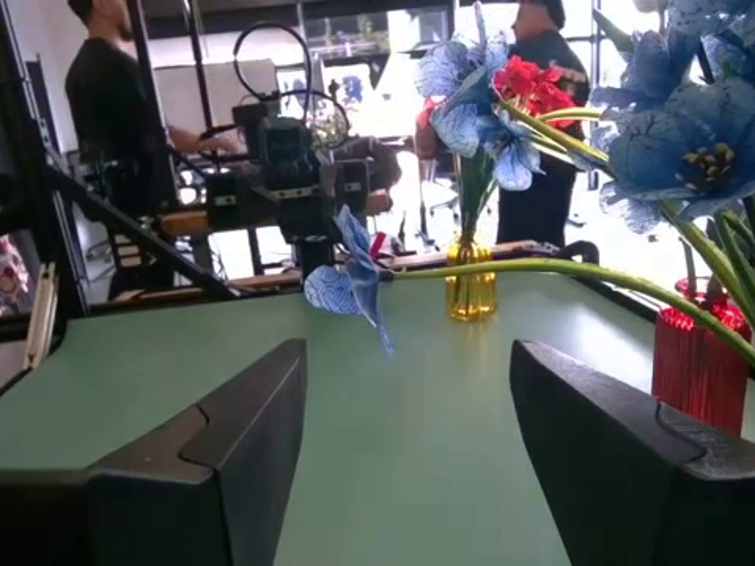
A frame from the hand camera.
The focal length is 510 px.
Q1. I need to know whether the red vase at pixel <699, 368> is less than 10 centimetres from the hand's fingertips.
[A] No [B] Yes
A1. [A] No

